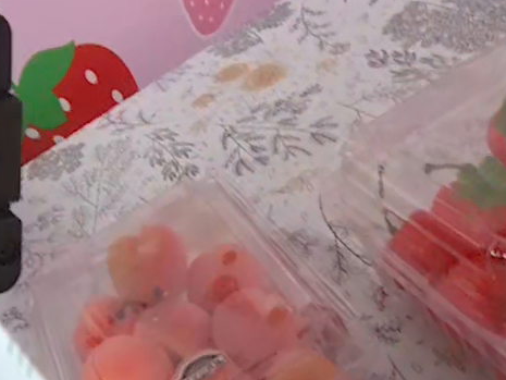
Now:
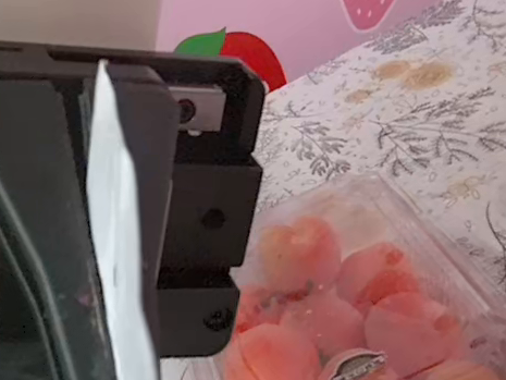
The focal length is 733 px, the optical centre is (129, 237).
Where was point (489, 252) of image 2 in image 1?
[323, 241]
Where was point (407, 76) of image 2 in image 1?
[246, 78]
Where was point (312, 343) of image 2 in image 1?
[163, 348]
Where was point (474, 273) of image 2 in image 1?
[305, 265]
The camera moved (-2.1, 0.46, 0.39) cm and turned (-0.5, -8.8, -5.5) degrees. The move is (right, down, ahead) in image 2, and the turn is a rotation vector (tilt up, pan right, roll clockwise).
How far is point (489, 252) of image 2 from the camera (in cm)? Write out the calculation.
In image 1: (323, 241)
Lens distortion: small
Corrected for the turn = (323, 241) rotated by (0.5, 8.8, 5.5) degrees = (448, 260)
Shift in x = 448 - 489 = -41 px
Pixels from centre = 448 - 129 = 319 px
Depth = (focal length × move right - pixels from centre × move ahead) / shift = (733 × (-2.1) - 319 × 0.39) / (-41) = (-1539.3 - 124.41) / (-41) = -1663.71 / (-41) = 40.6 cm
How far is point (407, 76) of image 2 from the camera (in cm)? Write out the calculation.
In image 1: (246, 78)
Lens distortion: small, but non-square pixels can throw off triangulation
Depth ≈ 60.9 cm
